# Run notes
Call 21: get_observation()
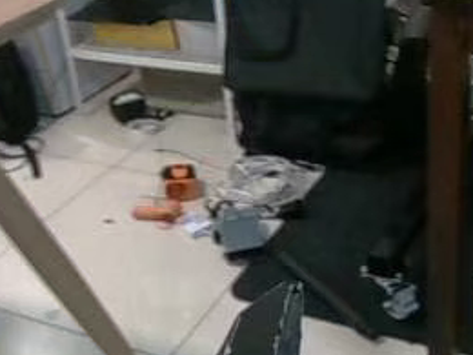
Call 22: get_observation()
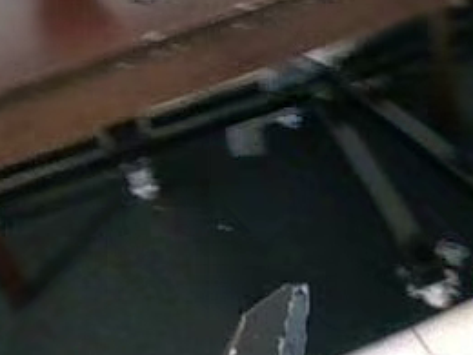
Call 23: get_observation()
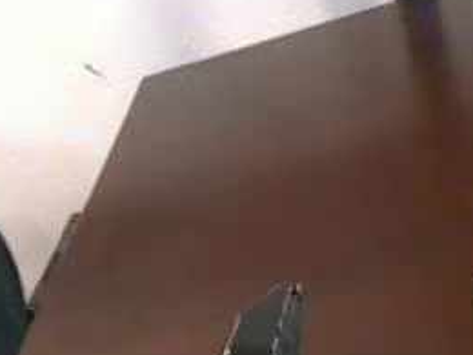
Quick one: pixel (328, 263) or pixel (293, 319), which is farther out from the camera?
pixel (328, 263)
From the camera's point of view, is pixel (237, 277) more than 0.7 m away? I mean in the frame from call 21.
yes
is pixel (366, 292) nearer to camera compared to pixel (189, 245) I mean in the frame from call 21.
yes
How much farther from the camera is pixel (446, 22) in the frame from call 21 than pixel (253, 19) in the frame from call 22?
0.13 m
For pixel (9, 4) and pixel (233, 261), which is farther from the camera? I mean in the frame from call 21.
pixel (233, 261)
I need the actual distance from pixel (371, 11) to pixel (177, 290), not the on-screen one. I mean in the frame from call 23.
0.44 m
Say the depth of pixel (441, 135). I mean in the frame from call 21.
0.84 m
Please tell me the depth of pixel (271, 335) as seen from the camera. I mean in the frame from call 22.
0.09 m
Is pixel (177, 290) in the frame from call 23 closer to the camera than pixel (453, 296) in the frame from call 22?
yes
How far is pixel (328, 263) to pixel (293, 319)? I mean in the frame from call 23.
0.29 m
